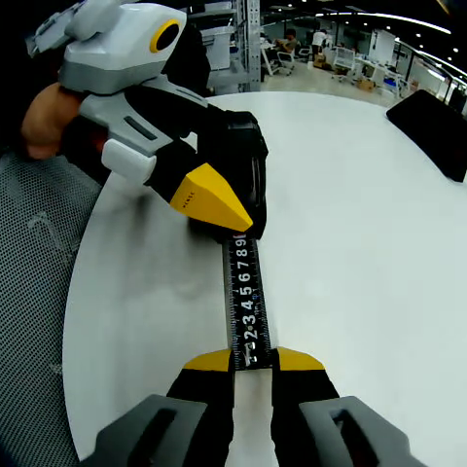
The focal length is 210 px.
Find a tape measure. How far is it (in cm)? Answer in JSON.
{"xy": [250, 345], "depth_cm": 10.5}
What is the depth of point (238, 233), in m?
0.157
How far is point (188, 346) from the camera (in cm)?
13.0
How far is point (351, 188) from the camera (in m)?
0.206
